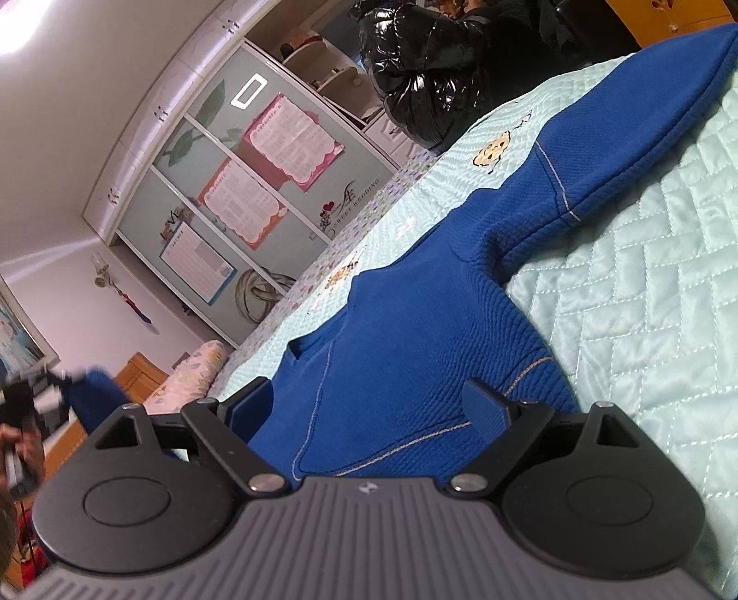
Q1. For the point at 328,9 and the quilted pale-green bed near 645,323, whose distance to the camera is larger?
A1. The point at 328,9

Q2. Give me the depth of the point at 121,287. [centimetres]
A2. About 239.5 centimetres

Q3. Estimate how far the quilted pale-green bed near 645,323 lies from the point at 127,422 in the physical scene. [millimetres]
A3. About 183 millimetres

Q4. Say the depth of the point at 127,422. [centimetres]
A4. About 7.0 centimetres

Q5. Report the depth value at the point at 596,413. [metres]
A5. About 0.074 metres

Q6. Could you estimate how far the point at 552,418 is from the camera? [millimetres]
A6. About 78 millimetres

